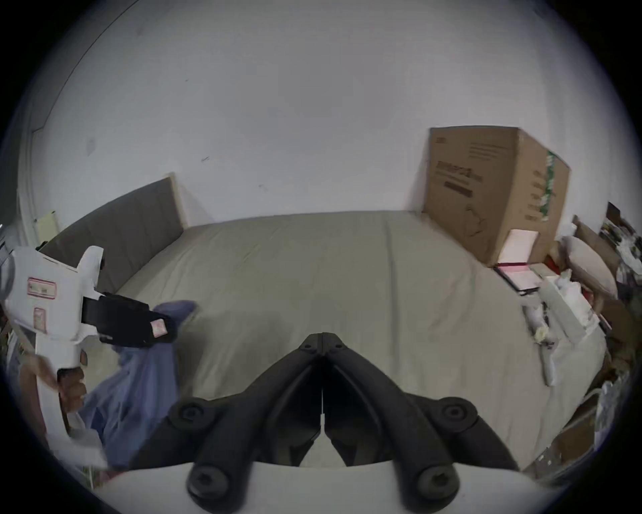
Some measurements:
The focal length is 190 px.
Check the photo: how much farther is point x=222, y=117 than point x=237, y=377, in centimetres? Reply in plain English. The difference in camera distance, point x=222, y=117 minus point x=237, y=377, is 46.2 centimetres.
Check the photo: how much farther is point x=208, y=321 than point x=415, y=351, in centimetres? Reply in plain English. The difference in camera distance, point x=208, y=321 minus point x=415, y=351, is 8.7 centimetres.
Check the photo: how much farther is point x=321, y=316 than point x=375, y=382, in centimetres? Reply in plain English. The difference in camera distance, point x=321, y=316 minus point x=375, y=382, is 34.5 centimetres.
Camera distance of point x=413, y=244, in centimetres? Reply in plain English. From the lens, point x=413, y=244 is about 66.3 centimetres away.
